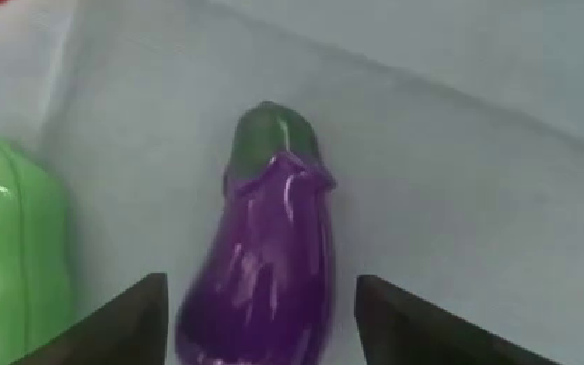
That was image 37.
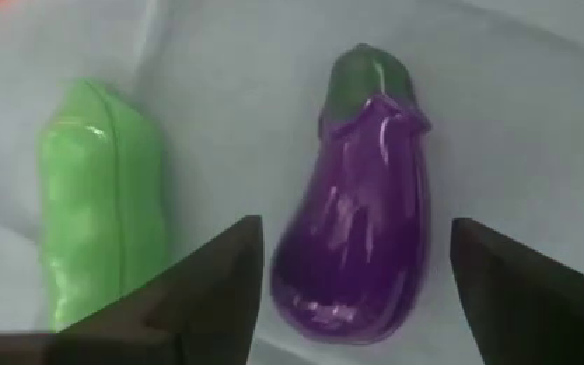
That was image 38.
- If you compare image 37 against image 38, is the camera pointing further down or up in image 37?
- up
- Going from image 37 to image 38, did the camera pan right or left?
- left
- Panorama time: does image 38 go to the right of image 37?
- no
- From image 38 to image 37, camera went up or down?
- up
